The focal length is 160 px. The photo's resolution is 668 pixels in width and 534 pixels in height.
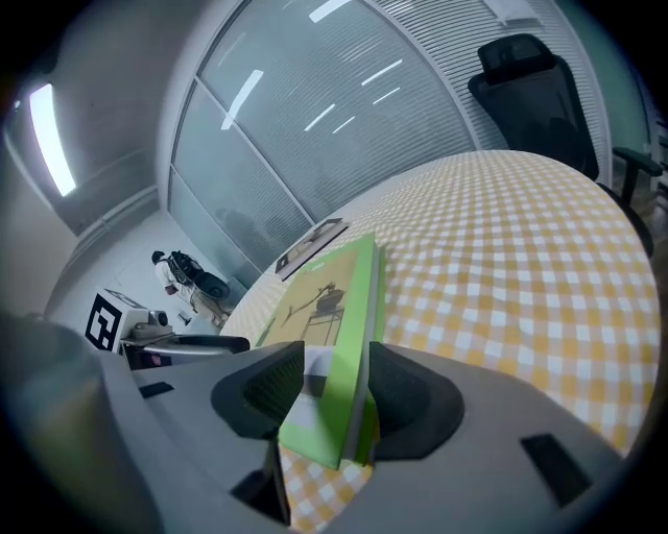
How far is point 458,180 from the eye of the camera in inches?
9.49

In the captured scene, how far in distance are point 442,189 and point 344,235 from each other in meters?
0.24

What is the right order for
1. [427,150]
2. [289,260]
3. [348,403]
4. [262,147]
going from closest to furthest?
[348,403]
[289,260]
[427,150]
[262,147]

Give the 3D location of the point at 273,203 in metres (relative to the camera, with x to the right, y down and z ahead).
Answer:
(-0.473, -0.495, 1.122)

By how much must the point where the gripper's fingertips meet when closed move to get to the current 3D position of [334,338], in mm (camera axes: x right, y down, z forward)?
(6, 0, 6)

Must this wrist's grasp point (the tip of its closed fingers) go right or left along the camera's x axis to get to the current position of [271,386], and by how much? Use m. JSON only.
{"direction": "left", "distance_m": 0.023}

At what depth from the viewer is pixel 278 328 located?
15.4 cm

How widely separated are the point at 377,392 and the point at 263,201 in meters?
1.36

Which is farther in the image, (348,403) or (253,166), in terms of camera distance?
(253,166)

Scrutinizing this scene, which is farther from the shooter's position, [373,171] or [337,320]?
[373,171]

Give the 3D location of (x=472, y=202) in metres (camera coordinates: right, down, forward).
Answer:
(0.192, -0.091, 0.171)

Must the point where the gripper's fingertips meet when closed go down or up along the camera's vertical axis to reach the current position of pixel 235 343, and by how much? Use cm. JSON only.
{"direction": "down", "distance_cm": 5.0}

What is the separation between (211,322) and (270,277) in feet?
7.01

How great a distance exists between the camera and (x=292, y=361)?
0.08 meters

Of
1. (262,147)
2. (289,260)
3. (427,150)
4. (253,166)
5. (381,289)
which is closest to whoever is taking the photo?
(381,289)

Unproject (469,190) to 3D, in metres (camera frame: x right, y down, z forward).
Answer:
(0.220, -0.128, 0.198)

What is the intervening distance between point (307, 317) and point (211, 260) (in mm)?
2889

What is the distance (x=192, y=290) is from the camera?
1.55m

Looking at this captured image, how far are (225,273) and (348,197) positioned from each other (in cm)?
239.6

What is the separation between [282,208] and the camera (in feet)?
3.69

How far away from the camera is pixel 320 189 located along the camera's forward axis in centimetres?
94.2

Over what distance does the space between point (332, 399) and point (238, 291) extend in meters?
2.72

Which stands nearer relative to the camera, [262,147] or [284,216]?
[262,147]

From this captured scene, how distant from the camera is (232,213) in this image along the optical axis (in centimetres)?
133.5

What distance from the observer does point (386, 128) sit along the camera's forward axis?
0.61 metres

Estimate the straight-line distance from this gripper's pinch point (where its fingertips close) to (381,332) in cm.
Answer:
5.0

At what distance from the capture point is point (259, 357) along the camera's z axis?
2.63 inches
